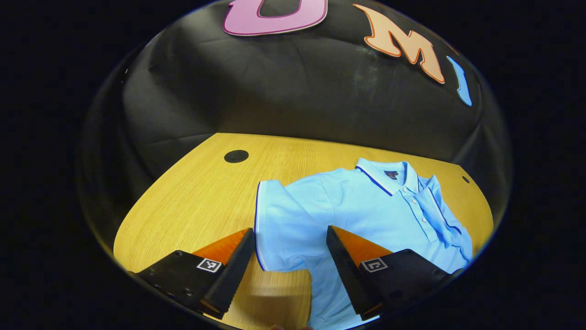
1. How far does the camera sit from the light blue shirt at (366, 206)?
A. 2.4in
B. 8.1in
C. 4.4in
B
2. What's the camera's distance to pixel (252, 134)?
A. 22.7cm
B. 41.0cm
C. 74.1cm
B
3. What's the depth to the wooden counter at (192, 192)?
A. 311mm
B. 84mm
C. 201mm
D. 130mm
C
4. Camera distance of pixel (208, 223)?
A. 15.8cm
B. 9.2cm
A
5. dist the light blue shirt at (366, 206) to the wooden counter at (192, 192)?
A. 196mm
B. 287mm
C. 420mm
B
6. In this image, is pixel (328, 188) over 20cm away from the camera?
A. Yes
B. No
A
